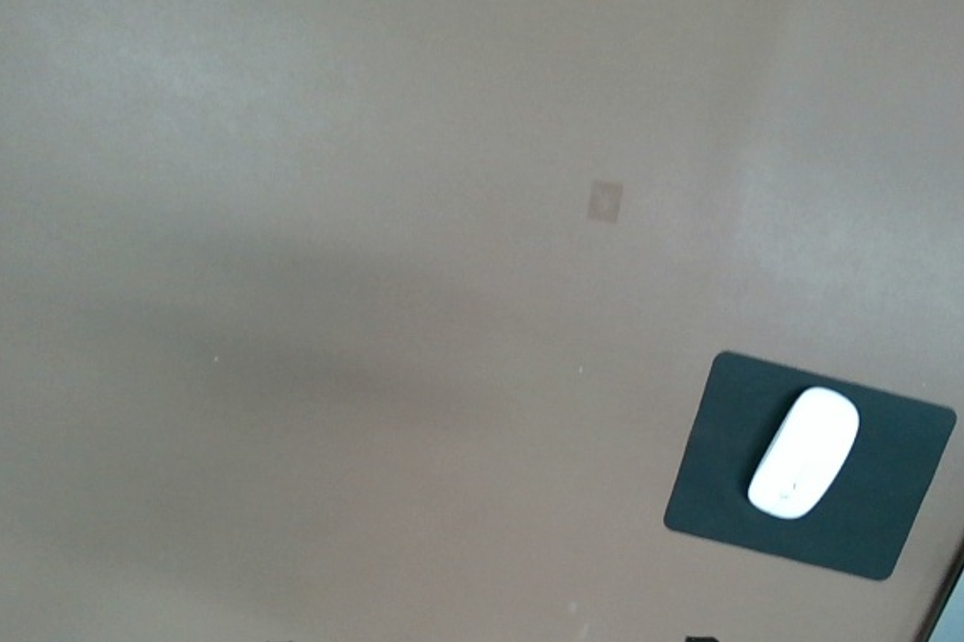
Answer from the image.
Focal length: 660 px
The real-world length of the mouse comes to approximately 111 millimetres.
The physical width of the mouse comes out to 62 millimetres.
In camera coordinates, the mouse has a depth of 527 millimetres.
